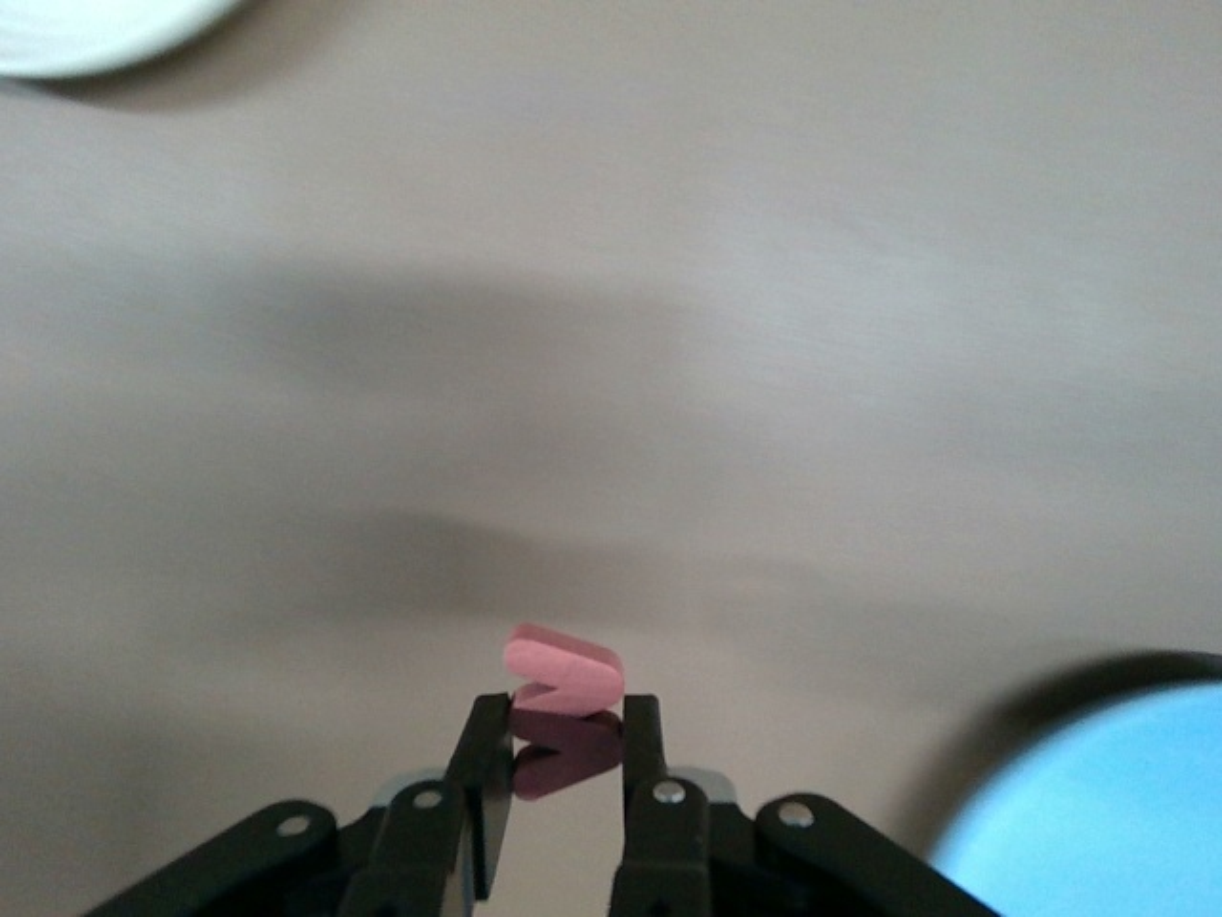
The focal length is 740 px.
Which side edge of the image, right or left, would the blue plate near (1096, 810) reach if pushed sideways along the longest route out?
=> Left
With the camera held level facing north, which way from centre lies the blue plate near (1096, 810), east or west?
=> East
